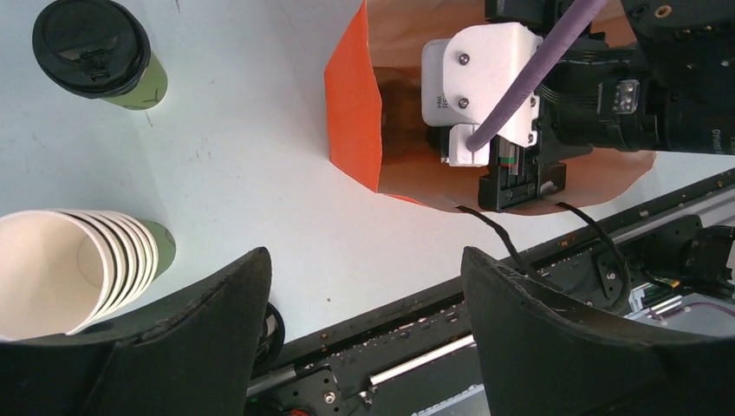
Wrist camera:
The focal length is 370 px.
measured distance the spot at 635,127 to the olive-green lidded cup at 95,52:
16 in.
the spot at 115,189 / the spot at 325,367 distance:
13 in.
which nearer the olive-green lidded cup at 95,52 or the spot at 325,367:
The olive-green lidded cup at 95,52.
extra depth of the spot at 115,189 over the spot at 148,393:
14 in.
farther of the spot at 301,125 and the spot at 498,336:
The spot at 301,125.
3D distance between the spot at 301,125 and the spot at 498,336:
16 in.
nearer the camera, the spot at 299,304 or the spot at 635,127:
The spot at 635,127.
